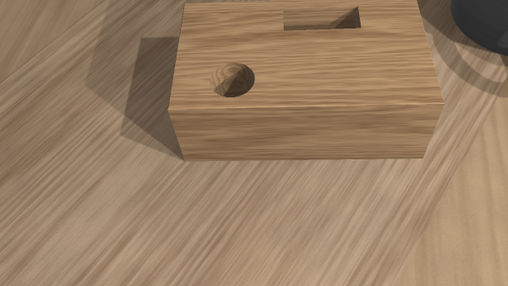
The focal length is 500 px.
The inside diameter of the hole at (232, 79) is 2.3 cm.
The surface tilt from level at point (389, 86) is 0 deg.
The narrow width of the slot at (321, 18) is 1.7 cm.
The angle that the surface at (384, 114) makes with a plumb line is 0 deg.
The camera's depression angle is 57 deg.
